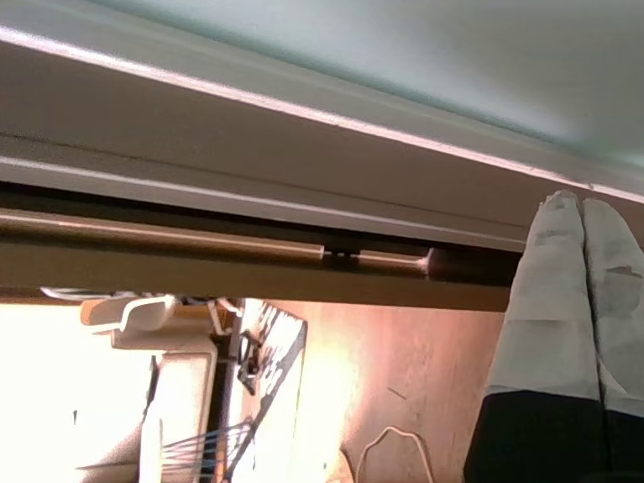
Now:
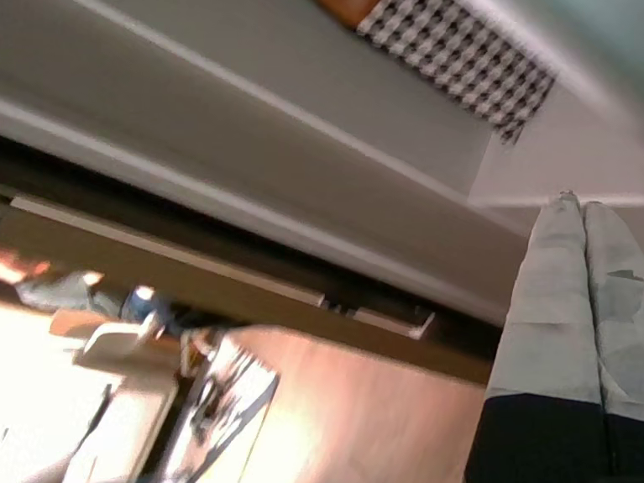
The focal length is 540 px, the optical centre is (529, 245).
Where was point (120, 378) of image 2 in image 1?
[161, 351]
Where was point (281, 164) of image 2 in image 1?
[229, 140]
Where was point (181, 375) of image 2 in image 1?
[217, 334]
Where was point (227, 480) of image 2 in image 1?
[285, 422]
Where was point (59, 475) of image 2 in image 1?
[136, 442]
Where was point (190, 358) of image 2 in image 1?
[220, 318]
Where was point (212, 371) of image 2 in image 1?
[244, 327]
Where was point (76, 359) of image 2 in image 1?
[115, 342]
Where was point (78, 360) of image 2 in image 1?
[117, 343]
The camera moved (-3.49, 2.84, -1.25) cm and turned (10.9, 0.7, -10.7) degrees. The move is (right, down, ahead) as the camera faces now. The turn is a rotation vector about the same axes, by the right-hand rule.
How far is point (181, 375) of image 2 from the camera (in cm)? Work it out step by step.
In image 1: (217, 334)
Lens distortion: small
With the camera's turn undone = (217, 334) rotated by (-10.9, -0.7, 10.7) degrees = (174, 380)
Shift in x = 174 - 181 = -7 px, too small to triangulate
Depth ~ 325.2 cm
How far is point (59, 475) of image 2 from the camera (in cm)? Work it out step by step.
In image 1: (136, 442)
Lens distortion: too large to triangulate
Depth ~ 292.8 cm
